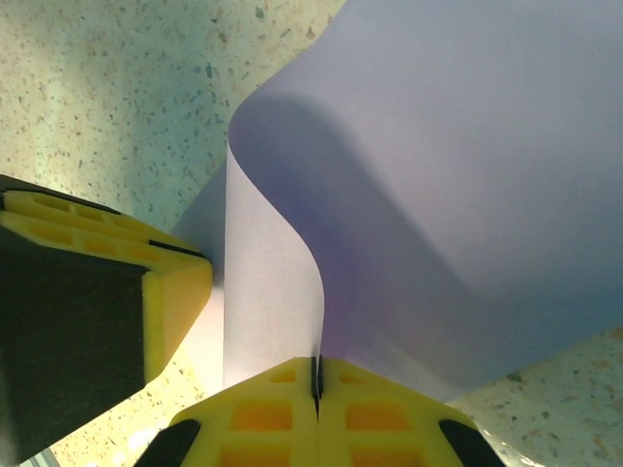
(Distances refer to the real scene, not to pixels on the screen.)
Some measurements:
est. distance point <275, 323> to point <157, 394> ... 9 centimetres
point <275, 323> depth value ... 12 centimetres
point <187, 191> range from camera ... 14 centimetres
